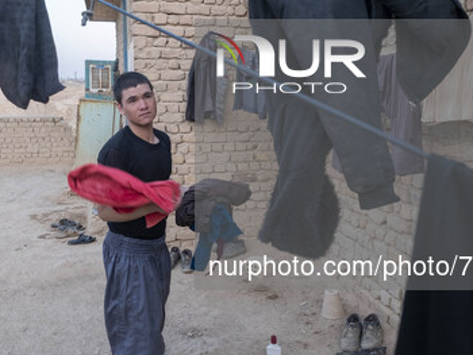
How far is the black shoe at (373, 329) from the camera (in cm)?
351.4
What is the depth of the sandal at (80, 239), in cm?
605.1
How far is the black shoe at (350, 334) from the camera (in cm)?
351.4
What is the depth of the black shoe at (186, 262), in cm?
518.0
